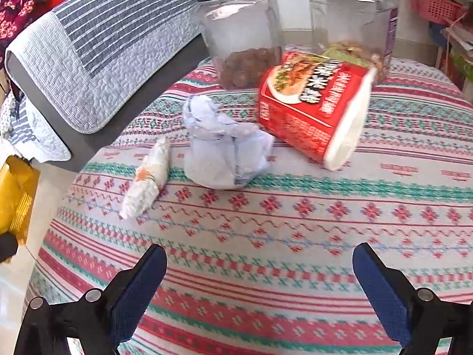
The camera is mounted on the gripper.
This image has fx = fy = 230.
(1) Dragging the tipped red noodle cup to the right in the image: toward the centre or away from the centre?
Solution: away from the centre
(2) Which side of the frame, left or right, holds the tipped red noodle cup?
Solution: right
